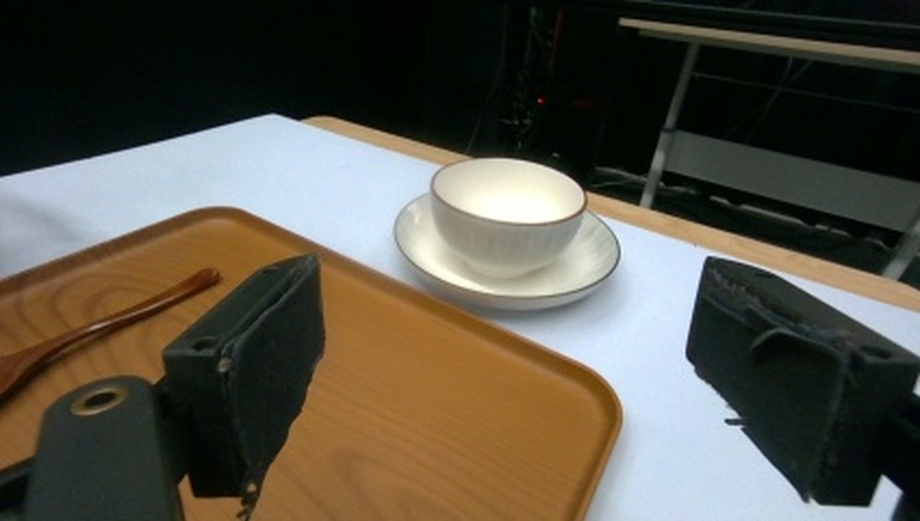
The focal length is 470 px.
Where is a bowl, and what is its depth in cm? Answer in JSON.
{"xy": [508, 205], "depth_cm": 39.2}
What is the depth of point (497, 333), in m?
0.30
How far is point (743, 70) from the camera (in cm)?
167.4
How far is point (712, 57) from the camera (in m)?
1.70
